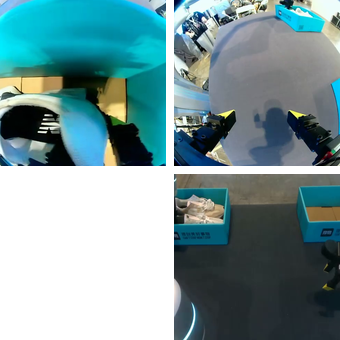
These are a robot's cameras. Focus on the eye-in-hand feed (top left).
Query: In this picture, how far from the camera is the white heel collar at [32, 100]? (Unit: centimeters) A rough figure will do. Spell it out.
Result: Seven centimetres
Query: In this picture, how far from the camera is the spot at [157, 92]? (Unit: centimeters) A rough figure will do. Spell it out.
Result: Seven centimetres
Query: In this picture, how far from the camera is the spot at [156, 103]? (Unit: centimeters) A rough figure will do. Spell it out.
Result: Seven centimetres
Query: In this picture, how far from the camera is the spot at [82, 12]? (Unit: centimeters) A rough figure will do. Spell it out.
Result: Three centimetres
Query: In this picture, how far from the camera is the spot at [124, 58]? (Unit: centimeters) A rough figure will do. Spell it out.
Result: Seven centimetres
